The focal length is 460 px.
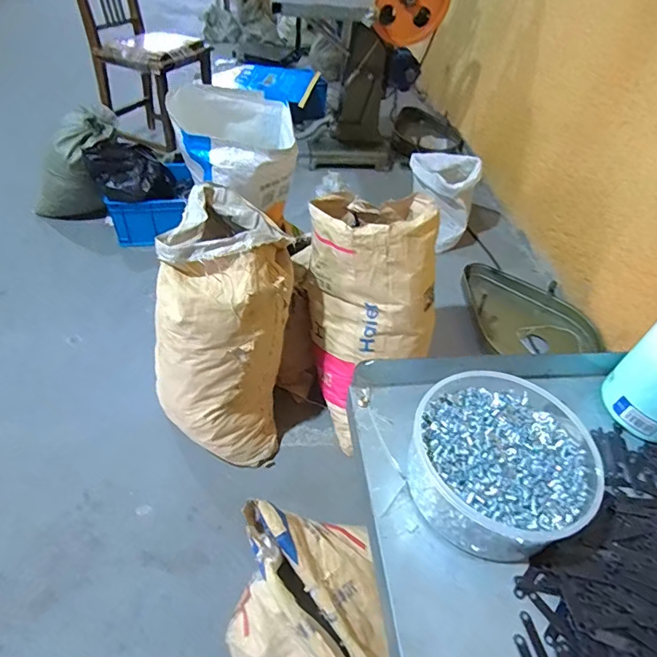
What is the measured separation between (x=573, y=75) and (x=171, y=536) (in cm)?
209.3

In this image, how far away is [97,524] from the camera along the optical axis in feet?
3.73

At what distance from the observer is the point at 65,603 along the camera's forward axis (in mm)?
1023

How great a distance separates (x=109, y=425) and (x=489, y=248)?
5.650 ft

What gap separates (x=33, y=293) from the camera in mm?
1639

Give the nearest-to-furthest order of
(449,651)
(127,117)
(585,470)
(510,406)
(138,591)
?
1. (449,651)
2. (585,470)
3. (510,406)
4. (138,591)
5. (127,117)

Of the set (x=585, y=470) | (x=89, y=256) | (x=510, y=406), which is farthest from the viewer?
(x=89, y=256)

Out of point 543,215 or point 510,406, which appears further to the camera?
point 543,215

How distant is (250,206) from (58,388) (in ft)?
3.10

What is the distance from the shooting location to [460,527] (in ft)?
1.19

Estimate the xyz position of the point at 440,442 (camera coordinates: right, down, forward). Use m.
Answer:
(0.094, 0.096, 0.390)

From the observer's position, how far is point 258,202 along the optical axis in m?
1.33

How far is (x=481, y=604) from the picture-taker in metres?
0.35

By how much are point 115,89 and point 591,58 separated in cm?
218.4

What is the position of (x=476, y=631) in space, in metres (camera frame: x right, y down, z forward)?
(0.108, 0.220, 0.337)

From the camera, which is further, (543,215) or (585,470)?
(543,215)

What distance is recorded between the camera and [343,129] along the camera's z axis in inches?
98.43

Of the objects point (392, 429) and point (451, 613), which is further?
point (392, 429)

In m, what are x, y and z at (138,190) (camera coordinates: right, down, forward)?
(-0.745, -0.542, 1.817)

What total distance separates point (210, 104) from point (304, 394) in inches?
35.30

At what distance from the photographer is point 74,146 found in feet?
5.80

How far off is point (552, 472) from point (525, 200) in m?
2.01

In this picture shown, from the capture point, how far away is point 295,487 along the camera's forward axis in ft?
4.15
